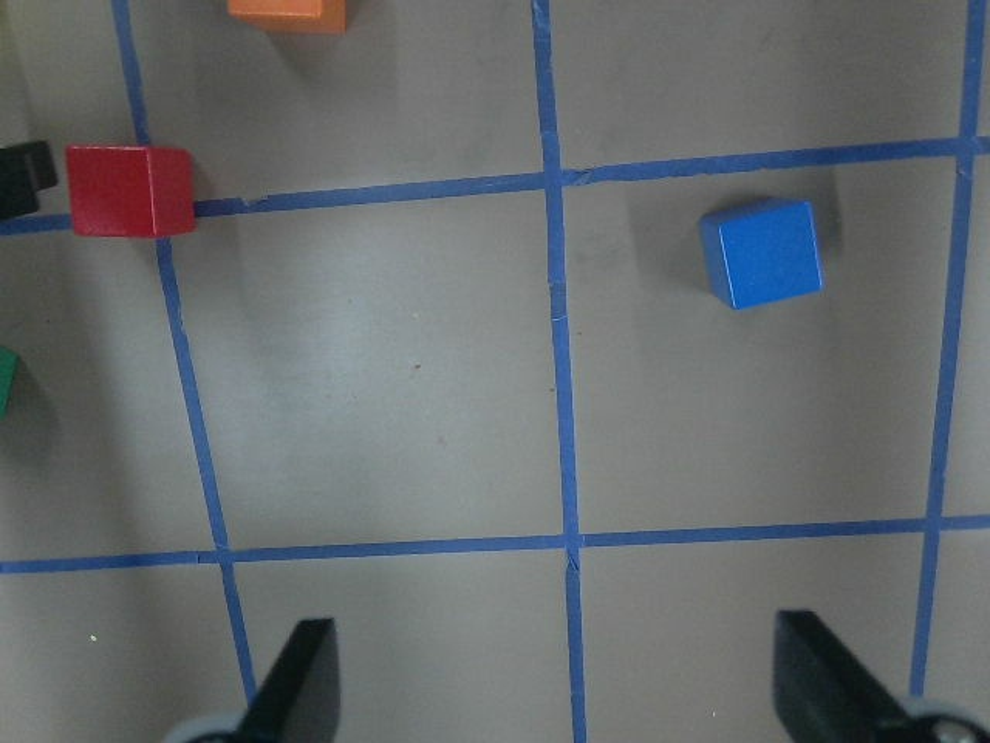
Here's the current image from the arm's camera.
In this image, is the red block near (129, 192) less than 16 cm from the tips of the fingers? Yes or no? no
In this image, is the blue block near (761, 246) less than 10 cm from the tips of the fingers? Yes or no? no
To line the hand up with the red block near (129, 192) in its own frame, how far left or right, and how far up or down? 21.8 cm left, then 13.2 cm up
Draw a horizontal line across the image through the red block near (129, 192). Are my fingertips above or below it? below
